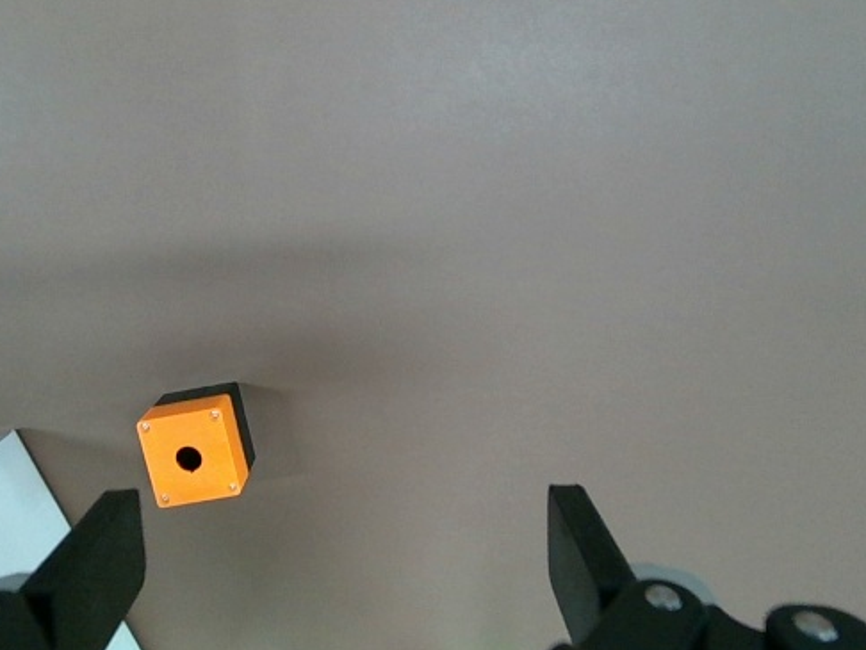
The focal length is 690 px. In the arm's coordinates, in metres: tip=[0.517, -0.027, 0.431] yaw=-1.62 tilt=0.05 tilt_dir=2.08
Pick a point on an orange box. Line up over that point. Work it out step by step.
Orange box: at (195, 435)
Going straight down, the gripper lands at: (394, 243)
Error right in the picture ≈ -0.163 m
Error up in the picture ≈ -0.147 m
Picture right, in the arm's axes = (cos(yaw), sin(yaw)) = (cos(-1.62), sin(-1.62)) = (-0.049, -0.999)
Picture up, in the arm's axes = (-sin(yaw), cos(yaw)) = (0.999, -0.049)
Move = error right · picture right + error up · picture up = -0.163 · (-0.049, -0.999) + (-0.147) · (0.999, -0.049) = (-0.139, 0.170) m
Target = tip + move = (0.517, -0.027) + (-0.139, 0.170) = (0.378, 0.143) m
Distance to move = √((-0.139)² + 0.170²) = 0.220 m
Already lined up (within 0.02 m)? 0.220 ≥ 0.02, so no
